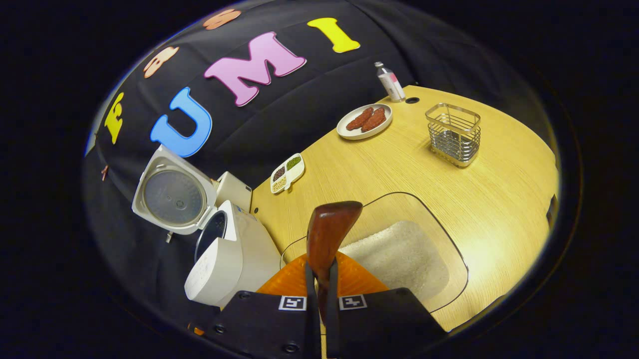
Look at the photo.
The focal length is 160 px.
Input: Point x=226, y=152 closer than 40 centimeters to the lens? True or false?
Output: false
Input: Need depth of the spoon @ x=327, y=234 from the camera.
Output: 9.4 centimeters
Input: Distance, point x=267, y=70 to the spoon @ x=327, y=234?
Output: 72.0 centimeters
